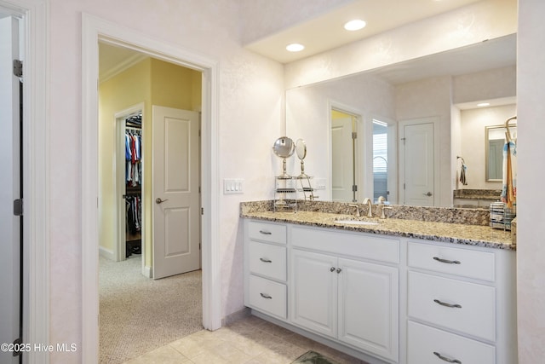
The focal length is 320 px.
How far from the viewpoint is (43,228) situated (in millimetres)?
1645

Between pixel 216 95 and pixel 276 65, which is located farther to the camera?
pixel 276 65

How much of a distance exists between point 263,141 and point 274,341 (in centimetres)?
162

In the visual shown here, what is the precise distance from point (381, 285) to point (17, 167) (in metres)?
2.06

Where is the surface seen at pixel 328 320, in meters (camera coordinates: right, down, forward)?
(0.37, 0.92, 2.10)

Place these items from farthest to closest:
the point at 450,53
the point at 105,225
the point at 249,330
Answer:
the point at 105,225 > the point at 249,330 > the point at 450,53

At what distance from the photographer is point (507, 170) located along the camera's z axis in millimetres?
1776

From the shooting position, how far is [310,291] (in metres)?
2.20

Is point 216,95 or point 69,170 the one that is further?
point 216,95

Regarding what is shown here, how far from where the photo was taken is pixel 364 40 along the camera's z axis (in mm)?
2461

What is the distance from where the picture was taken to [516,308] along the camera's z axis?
56.2 inches

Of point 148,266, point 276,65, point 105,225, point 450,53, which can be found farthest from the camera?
point 105,225

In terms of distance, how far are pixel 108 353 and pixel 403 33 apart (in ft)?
9.75

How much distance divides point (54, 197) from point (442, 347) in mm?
2176

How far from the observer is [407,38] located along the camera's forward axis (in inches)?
87.7

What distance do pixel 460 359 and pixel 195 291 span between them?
2.42 m

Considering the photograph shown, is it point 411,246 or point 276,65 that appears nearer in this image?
point 411,246

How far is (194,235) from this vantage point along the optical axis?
4.00 m

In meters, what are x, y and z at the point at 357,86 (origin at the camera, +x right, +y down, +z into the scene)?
(0.69, -0.77, 2.56)

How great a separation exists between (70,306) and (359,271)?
167cm

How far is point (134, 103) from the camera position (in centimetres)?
402

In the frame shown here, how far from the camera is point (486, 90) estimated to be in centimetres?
198

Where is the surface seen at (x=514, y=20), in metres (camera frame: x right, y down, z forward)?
(1.39, -0.93, 1.82)
